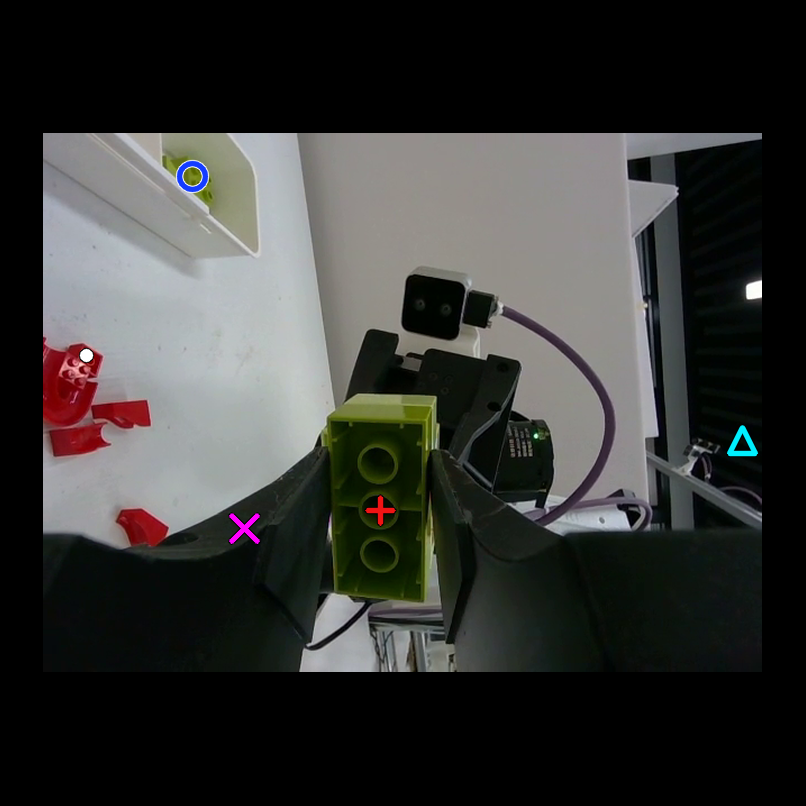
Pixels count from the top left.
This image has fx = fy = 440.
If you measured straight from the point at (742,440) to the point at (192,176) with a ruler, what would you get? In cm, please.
363.1 centimetres.
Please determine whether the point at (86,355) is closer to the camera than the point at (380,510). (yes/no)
No.
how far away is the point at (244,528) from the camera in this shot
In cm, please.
8.0 centimetres.
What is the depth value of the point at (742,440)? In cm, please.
298.0 centimetres.
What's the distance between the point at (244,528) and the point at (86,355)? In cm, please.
25.7 centimetres.
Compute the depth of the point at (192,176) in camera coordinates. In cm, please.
38.2 centimetres.
